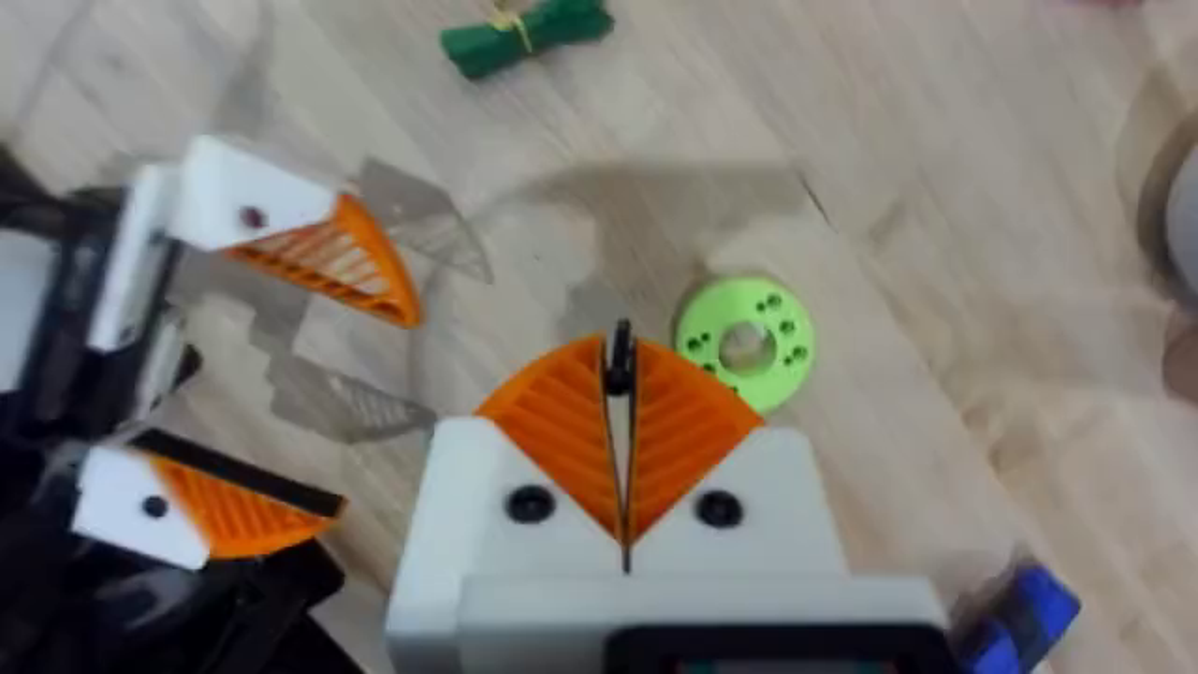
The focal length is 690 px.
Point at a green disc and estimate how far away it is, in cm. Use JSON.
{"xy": [742, 302], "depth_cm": 43.2}
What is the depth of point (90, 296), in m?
0.239
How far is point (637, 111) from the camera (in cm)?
42.5
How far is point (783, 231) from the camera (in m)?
0.445
